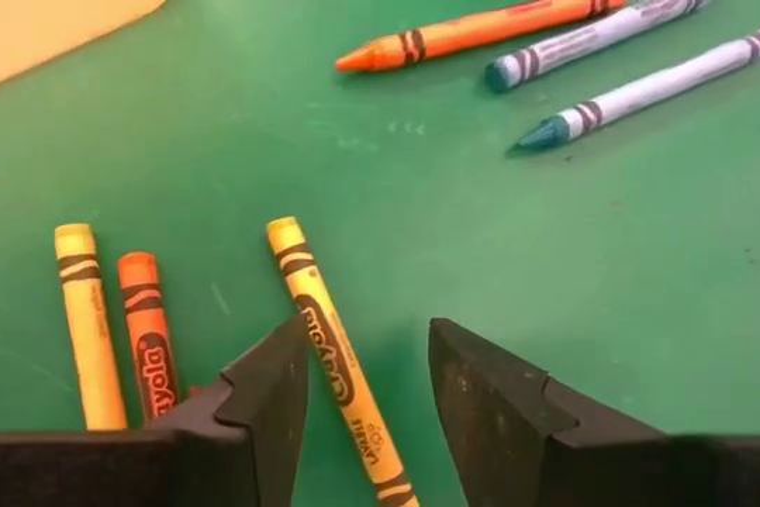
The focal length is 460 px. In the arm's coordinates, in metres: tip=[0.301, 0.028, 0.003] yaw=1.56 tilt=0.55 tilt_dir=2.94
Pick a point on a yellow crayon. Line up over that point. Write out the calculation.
Yellow crayon: pixel (324, 338)
Spot straight below the gripper: (363, 338)
Offset right in the image ≈ -0.011 m
Offset up in the image ≈ 0.000 m
Image right, in the arm's axes = (cos(yaw), sin(yaw)) = (cos(1.56), sin(1.56)) = (0.011, 1.000)
Image up, in the arm's axes = (-sin(yaw), cos(yaw)) = (-1.000, 0.011)
Move = offset right × image right + offset up × image up = -0.011 × (0.011, 1.000) + 0.000 × (-1.000, 0.011) = (0.000, -0.011) m
New position = tip + move = (0.301, 0.028) + (0.000, -0.011) = (0.301, 0.017) m
Distance to move = √(0.000² + (-0.011)²) = 0.011 m
Lined up already (within 0.02 m)? 0.011 < 0.02, so yes
